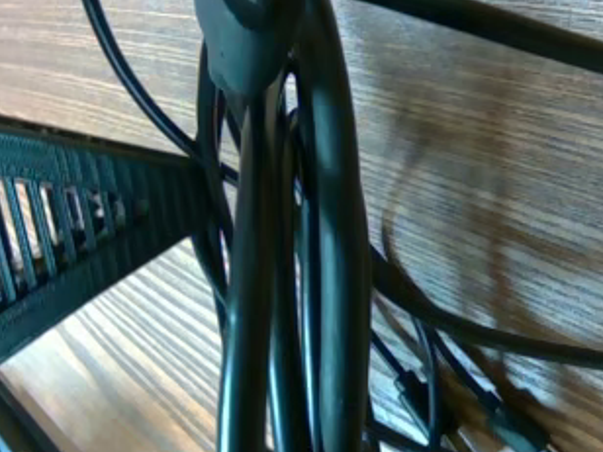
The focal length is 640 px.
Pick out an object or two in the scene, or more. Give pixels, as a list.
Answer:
- cables [288,259]

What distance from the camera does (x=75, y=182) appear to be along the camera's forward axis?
0.14 m

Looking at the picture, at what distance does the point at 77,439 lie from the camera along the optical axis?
42.3 cm

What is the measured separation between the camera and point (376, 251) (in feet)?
0.66

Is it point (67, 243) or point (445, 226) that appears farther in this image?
point (445, 226)

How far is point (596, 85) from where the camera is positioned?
0.14 meters

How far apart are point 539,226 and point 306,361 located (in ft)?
0.35

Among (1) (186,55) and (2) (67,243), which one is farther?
(1) (186,55)

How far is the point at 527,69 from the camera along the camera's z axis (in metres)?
0.15

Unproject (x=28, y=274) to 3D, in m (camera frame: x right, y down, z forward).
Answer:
(-0.059, 0.011, 0.140)

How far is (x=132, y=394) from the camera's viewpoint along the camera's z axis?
0.35m

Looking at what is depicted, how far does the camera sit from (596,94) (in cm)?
14.4

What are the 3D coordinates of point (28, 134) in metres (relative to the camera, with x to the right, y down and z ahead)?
(-0.057, -0.019, 0.136)

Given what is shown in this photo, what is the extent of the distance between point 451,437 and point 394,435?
0.058 ft

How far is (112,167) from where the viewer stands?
14.2 centimetres

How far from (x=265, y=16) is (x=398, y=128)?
121mm

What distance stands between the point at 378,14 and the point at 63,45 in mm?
217
